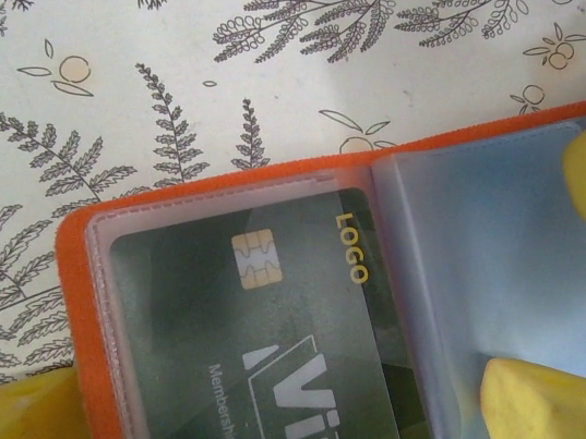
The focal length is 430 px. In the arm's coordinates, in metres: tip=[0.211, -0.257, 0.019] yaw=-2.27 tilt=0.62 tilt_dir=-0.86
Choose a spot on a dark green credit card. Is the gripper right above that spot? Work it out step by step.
Dark green credit card: pixel (254, 381)
Spot straight below the gripper: (287, 384)
Offset right in the picture ≈ -0.008 m
Offset up in the picture ≈ 0.003 m
Picture right, in the arm's axes = (cos(yaw), sin(yaw)) = (cos(-2.27), sin(-2.27)) = (-0.644, -0.765)
Picture up, in the arm's axes = (-sin(yaw), cos(yaw)) = (0.765, -0.644)
Move = offset right × picture right + offset up × picture up = -0.008 × (-0.644, -0.765) + 0.003 × (0.765, -0.644) = (0.007, 0.004) m
Target = tip + move = (0.211, -0.257) + (0.007, 0.004) = (0.218, -0.253) m
Length of the move = √(0.007² + 0.004²) = 0.008 m
Lined up (within 0.02 m)? 0.008 < 0.02, so yes
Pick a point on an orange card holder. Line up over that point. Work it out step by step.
Orange card holder: pixel (80, 294)
Spot straight below the gripper: (287, 384)
Offset right in the picture ≈ -0.040 m
Offset up in the picture ≈ 0.020 m
Picture right, in the arm's axes = (cos(yaw), sin(yaw)) = (cos(-2.27), sin(-2.27)) = (-0.644, -0.765)
Picture up, in the arm's axes = (-sin(yaw), cos(yaw)) = (0.765, -0.644)
Move = offset right × picture right + offset up × picture up = -0.040 × (-0.644, -0.765) + 0.020 × (0.765, -0.644) = (0.041, 0.018) m
Target = tip + move = (0.211, -0.257) + (0.041, 0.018) = (0.252, -0.239) m
Length of the move = √(0.041² + 0.018²) = 0.045 m
Lined up before moving (within 0.02 m)? 0.045 ≥ 0.02, so no
